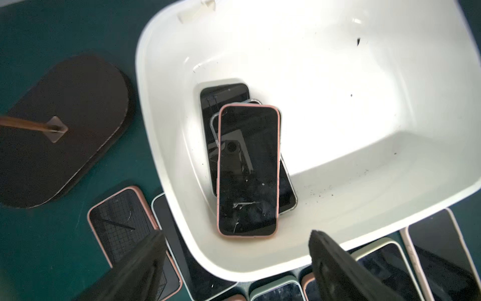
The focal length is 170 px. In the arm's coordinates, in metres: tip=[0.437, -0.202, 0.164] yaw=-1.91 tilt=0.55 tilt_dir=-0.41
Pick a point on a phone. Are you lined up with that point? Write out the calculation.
Phone: at (248, 189)
Going straight down, the gripper lands at: (234, 198)
Gap right in the image: about 0.017 m
Gap up in the image: about 0.010 m
Image right, in the arm's axes = (cos(yaw), sin(yaw)) = (cos(-1.91), sin(-1.91)) = (-0.333, -0.943)
Image up, in the arm's axes = (-sin(yaw), cos(yaw)) = (0.943, -0.333)
Move = gap right * image right + gap up * image up = 0.017 * (-0.333, -0.943) + 0.010 * (0.943, -0.333) = (0.004, -0.019) m
Goal = tip + move = (0.437, -0.202) + (0.004, -0.019) = (0.441, -0.221) m
Length of the move = sqrt(0.004^2 + (-0.019)^2) = 0.019 m
Lined up (within 0.02 m)? 0.019 < 0.02, so yes
